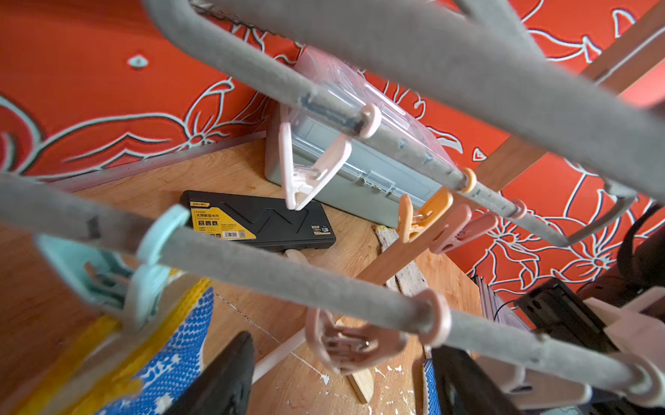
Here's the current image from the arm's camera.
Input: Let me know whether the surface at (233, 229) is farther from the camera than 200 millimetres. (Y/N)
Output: Y
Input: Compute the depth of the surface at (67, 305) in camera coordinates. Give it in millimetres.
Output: About 239 millimetres.
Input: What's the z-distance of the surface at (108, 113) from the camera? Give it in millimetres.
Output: The depth is 298 millimetres.
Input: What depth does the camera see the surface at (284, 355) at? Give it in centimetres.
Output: The camera is 30.8 centimetres from the surface at (284, 355).
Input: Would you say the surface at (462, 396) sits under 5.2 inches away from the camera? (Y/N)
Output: Y
